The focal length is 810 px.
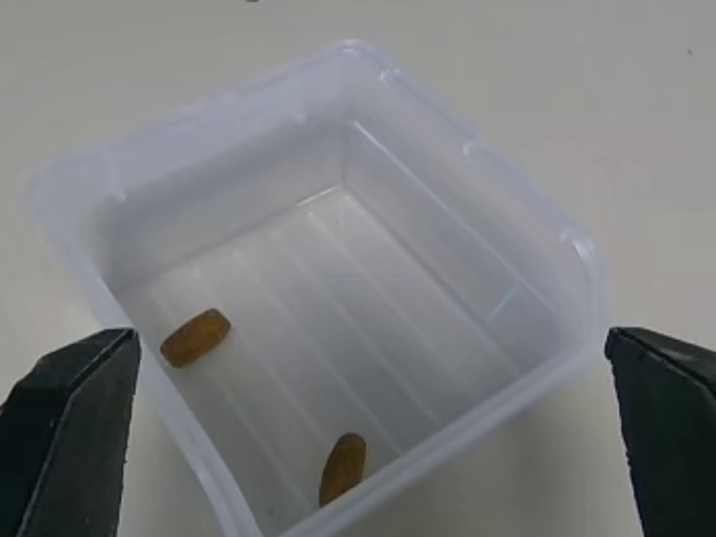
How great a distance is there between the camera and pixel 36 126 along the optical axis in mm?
237

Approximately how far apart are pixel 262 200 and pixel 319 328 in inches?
1.72

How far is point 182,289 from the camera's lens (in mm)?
201

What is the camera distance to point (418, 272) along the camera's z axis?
21.0cm

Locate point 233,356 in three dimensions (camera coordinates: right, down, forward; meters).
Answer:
(-0.029, 0.021, 0.188)

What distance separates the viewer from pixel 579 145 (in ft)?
0.811

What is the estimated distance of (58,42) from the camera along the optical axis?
0.863ft

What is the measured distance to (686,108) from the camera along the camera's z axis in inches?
10.44

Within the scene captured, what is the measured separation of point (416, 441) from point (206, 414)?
47mm

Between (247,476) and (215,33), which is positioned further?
(215,33)

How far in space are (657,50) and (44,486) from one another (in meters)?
0.263

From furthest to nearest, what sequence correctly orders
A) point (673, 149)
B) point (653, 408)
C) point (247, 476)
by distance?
point (673, 149), point (247, 476), point (653, 408)

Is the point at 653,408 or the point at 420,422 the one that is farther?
the point at 420,422

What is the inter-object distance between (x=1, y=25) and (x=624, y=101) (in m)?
0.205

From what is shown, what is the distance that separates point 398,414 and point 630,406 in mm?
73

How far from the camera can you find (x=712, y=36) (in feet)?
0.967

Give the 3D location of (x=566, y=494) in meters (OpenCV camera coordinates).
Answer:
(0.044, 0.048, 0.174)

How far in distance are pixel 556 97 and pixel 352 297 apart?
0.348 ft

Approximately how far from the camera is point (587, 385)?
0.632 ft

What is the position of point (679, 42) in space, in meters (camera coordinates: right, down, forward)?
(0.111, -0.078, 0.292)

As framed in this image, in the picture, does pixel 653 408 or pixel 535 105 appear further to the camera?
pixel 535 105

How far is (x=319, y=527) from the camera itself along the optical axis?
0.162 m

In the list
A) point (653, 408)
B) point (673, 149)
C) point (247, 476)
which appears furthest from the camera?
point (673, 149)
